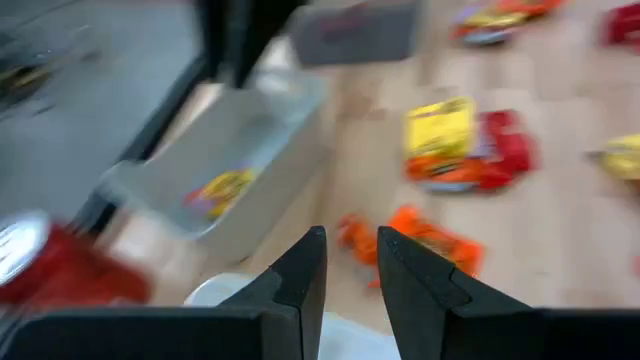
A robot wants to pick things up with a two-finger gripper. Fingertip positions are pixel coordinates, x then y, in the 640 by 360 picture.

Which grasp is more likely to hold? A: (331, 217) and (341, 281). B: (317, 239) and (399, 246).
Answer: B

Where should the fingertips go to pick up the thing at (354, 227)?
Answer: [[331, 245], [385, 241]]

